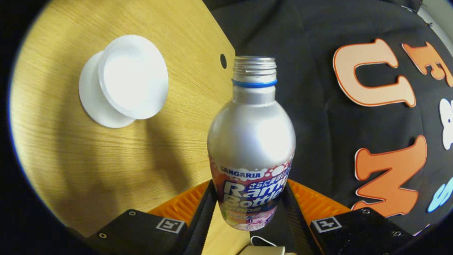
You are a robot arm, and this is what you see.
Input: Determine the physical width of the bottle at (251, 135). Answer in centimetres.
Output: 5.6 cm
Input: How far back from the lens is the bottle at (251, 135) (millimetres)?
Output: 91 mm
